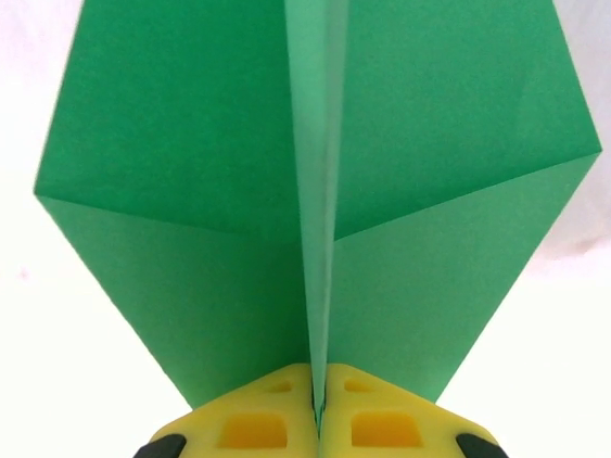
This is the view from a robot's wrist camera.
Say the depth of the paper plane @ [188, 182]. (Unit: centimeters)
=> 8.1 centimeters
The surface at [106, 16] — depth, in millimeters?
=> 74 millimeters
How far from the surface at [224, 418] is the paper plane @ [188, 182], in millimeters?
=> 42 millimeters
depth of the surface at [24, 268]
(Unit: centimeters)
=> 14.6 centimeters
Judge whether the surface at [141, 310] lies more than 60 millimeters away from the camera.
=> yes
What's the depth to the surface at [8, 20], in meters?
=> 0.122 meters
